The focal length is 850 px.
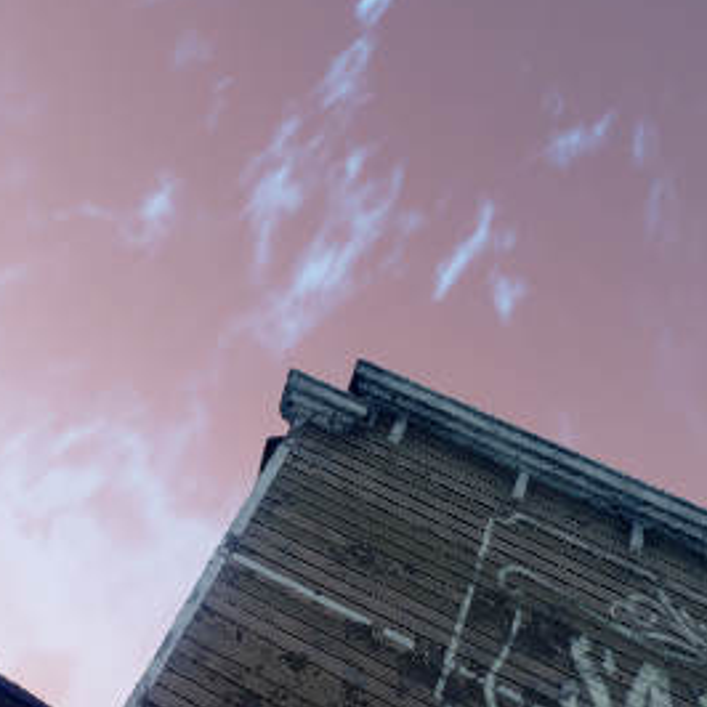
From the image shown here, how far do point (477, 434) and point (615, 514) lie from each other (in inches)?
87.4

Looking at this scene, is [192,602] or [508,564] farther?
[508,564]

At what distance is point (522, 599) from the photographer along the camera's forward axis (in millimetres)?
11349

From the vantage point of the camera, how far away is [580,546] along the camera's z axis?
12202 mm

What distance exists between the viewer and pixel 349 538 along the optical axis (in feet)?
37.2

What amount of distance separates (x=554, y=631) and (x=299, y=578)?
10.8 feet

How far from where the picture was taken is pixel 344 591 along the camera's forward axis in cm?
1075

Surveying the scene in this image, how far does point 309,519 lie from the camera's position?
11392 millimetres

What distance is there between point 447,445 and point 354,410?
5.02 ft

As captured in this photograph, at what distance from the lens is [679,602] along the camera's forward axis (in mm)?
11956

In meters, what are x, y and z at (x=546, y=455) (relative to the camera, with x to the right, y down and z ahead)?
(2.74, 1.53, 12.84)

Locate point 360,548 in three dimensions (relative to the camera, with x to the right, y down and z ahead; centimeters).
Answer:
(3, 260, 1126)

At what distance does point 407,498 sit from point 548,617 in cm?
234

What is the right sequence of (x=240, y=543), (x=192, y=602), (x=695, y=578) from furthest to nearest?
(x=695, y=578), (x=240, y=543), (x=192, y=602)

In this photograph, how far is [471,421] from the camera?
510 inches

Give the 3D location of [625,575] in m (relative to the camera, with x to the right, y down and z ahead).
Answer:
(3.62, 3.04, 12.05)

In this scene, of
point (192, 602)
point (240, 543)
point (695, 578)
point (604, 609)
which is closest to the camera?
point (192, 602)

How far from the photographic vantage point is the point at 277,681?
9.69 metres

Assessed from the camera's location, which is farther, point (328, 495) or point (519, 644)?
point (328, 495)

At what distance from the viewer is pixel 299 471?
11.9m

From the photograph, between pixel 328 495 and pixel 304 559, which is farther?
pixel 328 495

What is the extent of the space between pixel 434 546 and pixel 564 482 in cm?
242

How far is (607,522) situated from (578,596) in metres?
1.45
